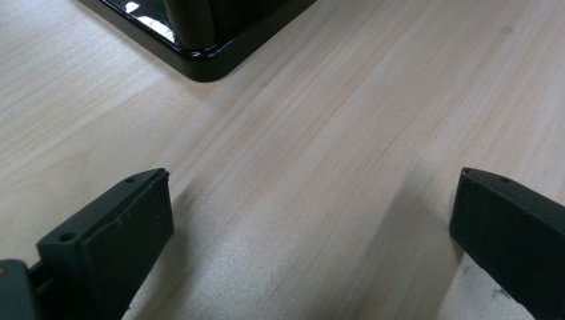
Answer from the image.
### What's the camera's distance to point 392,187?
Roughly 10.4 cm from the viewpoint.

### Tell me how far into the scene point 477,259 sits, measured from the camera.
Close to 7.7 cm.

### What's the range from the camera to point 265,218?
Close to 9.9 cm.

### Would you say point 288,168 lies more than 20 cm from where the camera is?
No.

